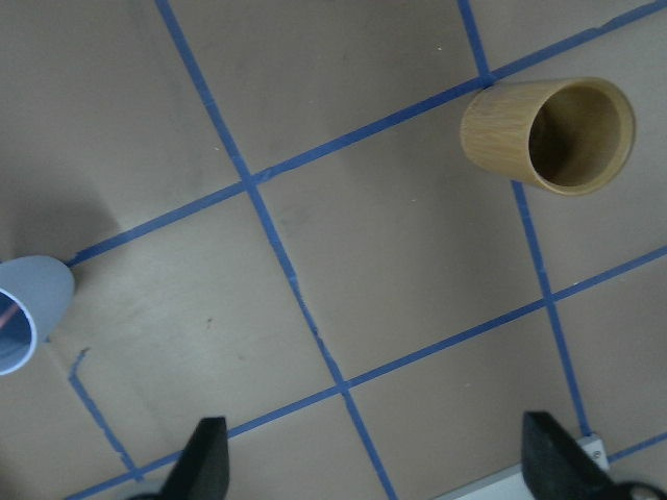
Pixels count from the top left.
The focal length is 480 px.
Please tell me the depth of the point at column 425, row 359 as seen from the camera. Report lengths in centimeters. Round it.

About 52 cm.

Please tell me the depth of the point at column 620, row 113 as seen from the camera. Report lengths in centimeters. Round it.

About 34 cm.

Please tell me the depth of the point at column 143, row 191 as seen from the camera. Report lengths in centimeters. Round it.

About 44 cm.

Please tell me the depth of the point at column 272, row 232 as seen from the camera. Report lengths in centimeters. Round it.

About 47 cm.

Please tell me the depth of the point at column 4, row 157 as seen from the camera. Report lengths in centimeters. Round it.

About 42 cm.

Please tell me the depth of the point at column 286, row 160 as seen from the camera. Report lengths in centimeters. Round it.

About 45 cm.

